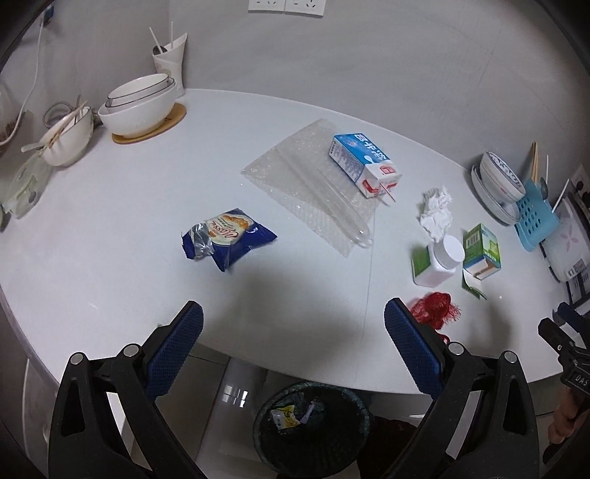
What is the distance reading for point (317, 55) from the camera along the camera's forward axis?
0.372 metres

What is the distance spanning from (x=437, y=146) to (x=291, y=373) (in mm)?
590

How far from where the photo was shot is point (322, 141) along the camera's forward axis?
14.75 inches

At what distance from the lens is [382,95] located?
41.0 cm

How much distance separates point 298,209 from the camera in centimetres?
29.0

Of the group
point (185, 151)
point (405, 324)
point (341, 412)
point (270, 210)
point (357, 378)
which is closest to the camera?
point (405, 324)

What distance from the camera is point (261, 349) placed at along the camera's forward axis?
196 mm

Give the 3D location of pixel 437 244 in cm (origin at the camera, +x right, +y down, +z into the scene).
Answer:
(16.6, 0.2, 22.3)

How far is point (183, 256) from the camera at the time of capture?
9.22 inches

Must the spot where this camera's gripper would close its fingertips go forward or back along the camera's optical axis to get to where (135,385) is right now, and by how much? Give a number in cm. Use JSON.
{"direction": "back", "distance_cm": 8.5}

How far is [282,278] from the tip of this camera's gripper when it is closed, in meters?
0.108

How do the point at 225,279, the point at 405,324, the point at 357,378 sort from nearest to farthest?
the point at 405,324 < the point at 357,378 < the point at 225,279

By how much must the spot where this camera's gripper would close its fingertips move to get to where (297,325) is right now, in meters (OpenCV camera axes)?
(0.005, 0.047, 0.083)

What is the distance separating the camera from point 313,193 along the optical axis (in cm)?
30.8

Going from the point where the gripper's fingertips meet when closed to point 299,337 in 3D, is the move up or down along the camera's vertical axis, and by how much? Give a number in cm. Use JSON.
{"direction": "down", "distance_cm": 5.7}

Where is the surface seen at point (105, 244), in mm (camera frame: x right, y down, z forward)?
(-247, 2, 223)

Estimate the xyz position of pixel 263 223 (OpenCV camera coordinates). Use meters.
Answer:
(-0.035, -0.024, 0.273)

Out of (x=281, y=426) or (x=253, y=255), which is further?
(x=281, y=426)

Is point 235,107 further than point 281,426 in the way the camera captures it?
No

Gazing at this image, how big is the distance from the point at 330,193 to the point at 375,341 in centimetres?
20.3

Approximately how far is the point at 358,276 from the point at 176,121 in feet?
1.476

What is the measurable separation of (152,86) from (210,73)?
0.824 ft

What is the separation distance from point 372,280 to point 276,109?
0.414 meters

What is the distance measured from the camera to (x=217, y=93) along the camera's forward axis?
48.2cm

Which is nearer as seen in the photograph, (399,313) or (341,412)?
(399,313)

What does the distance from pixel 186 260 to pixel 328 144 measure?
30.1cm

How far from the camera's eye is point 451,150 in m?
0.449
